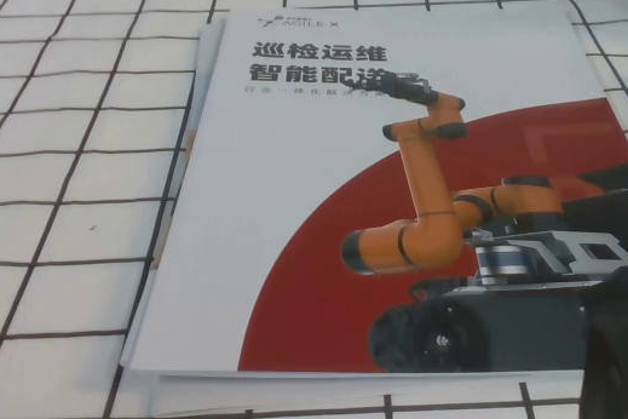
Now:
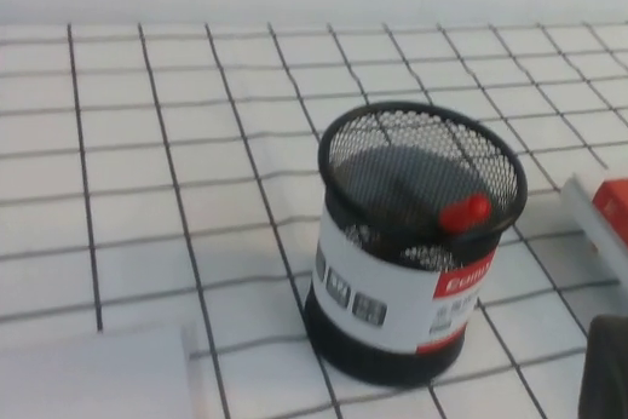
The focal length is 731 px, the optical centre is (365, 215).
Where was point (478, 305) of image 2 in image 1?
out of view
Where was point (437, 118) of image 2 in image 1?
out of view
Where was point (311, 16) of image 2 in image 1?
out of view
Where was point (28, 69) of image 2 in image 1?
out of view
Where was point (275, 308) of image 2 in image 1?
out of view
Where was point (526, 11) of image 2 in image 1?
out of view
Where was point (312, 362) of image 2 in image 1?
out of view
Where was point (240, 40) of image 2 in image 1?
out of view
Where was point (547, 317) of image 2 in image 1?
out of view
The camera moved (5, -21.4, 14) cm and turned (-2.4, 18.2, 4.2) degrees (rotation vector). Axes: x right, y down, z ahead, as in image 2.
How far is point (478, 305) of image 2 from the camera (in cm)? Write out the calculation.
In image 1: out of view, so can't triangulate
Depth: about 39.8 cm
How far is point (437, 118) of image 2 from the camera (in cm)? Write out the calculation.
In image 1: out of view, so can't triangulate
Depth: about 34.8 cm
